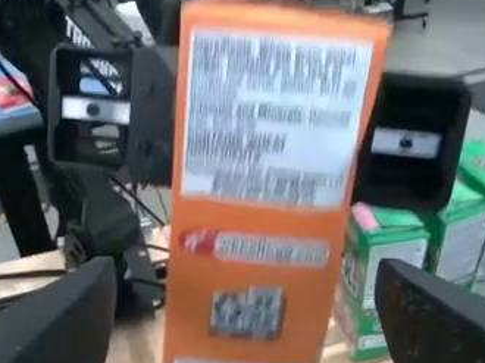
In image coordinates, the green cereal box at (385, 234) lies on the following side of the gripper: right.
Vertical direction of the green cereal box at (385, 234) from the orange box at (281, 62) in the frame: down
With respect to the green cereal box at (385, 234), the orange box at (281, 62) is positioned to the left in the frame.
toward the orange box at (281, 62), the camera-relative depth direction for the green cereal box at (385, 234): closer
